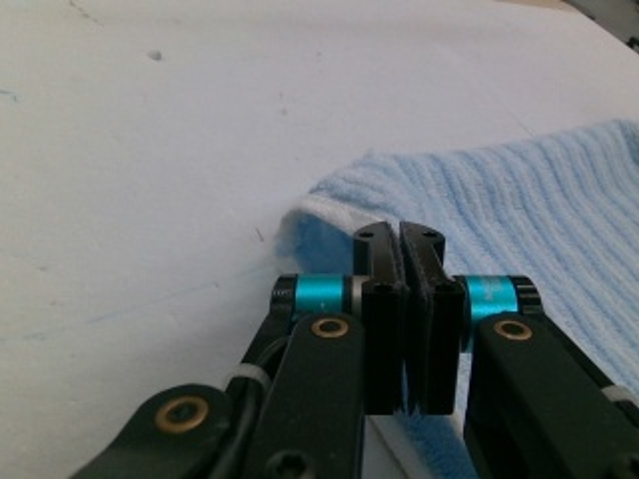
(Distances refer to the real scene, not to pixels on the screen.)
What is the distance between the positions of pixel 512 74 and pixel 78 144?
0.282 metres

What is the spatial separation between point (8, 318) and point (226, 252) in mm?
55

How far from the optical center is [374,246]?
9.5cm

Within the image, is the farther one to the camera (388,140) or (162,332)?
(388,140)

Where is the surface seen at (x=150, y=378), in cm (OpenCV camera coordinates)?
(-4.1, 3.4, 10.8)

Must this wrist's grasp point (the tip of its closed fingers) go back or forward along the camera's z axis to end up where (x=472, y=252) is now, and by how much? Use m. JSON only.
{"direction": "forward", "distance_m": 0.054}

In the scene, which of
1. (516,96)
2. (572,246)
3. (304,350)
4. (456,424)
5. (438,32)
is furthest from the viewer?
(438,32)

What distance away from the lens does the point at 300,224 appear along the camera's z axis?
13.5 cm

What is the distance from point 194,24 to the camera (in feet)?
0.705

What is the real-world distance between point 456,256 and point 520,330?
93 mm

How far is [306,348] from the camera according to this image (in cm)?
6.6

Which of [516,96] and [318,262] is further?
[516,96]

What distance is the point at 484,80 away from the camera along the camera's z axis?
0.279 meters

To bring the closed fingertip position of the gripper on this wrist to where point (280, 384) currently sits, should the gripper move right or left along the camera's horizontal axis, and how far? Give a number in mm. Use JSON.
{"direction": "left", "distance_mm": 23}

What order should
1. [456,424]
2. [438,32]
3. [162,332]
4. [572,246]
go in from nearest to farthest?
[456,424] < [162,332] < [572,246] < [438,32]

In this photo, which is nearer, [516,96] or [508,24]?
[516,96]

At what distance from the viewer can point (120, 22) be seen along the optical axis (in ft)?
0.648

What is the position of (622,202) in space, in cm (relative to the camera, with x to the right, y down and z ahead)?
(16.3, -2.0, 22.0)

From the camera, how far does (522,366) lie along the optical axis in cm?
6.1

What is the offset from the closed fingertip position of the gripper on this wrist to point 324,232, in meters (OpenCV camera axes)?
(-0.016, -0.010, 0.016)

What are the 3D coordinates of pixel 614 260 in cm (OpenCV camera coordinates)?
(13.6, 1.0, 18.9)

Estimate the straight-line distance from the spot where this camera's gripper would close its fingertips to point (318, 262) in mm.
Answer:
26

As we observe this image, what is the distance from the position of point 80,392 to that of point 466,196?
152 mm

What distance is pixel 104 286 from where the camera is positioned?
0.119 metres

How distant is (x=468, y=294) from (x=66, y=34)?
0.189 m

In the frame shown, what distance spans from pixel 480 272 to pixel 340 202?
0.061 metres

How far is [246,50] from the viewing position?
21.4 cm
